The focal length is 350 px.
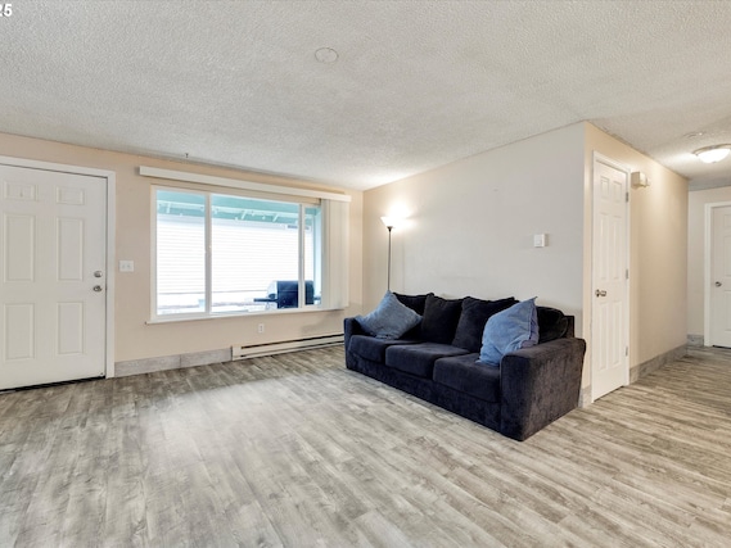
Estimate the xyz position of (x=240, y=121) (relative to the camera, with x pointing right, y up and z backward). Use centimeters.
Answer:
(-106, 130, -299)

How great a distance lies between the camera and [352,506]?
1.72 m

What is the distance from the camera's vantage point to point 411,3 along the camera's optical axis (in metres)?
1.66

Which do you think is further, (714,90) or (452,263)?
(452,263)

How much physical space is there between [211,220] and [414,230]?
8.44 feet

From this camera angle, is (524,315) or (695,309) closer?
(524,315)

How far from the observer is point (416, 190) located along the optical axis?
15.1 feet

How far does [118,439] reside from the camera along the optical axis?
236cm

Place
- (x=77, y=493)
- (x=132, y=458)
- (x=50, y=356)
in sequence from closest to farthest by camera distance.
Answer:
(x=77, y=493)
(x=132, y=458)
(x=50, y=356)

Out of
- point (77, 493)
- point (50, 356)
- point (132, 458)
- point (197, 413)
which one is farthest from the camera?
point (50, 356)

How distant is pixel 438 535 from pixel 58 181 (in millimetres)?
4398

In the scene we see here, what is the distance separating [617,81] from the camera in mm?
2330

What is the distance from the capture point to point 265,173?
462 cm

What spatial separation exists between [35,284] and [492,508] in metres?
4.27

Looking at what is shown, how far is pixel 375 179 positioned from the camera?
4.84 meters

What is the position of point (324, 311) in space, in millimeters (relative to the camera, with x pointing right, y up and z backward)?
(-610, -551, -5217)

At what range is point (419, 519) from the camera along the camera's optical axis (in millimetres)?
1627

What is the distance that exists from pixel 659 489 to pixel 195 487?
2.43 metres

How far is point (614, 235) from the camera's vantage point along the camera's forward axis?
334 cm

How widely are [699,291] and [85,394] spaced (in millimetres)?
7931

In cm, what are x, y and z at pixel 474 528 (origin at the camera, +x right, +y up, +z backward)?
(48, -113, -157)

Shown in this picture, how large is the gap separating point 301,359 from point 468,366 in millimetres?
2400

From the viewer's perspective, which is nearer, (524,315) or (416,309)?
(524,315)
